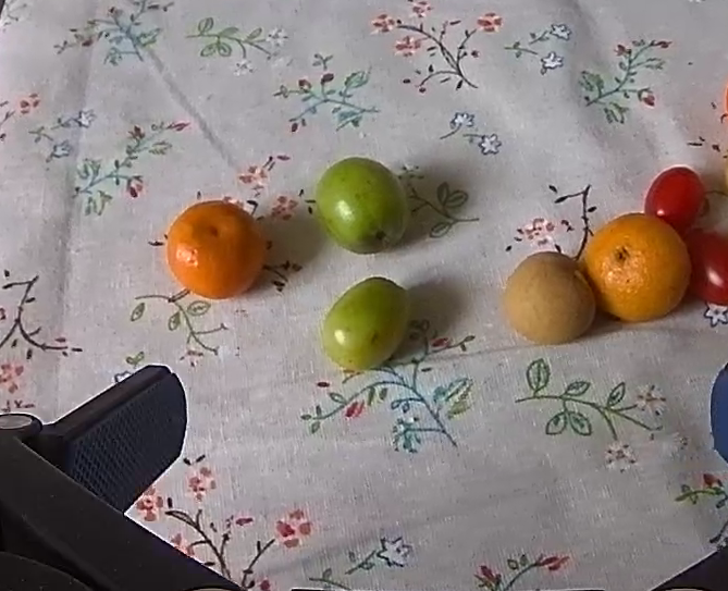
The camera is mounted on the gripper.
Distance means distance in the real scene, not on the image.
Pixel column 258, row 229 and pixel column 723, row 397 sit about eighteen centimetres from each other.
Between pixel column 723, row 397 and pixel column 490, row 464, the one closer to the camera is pixel column 723, row 397.
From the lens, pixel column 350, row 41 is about thirty-four centimetres away.
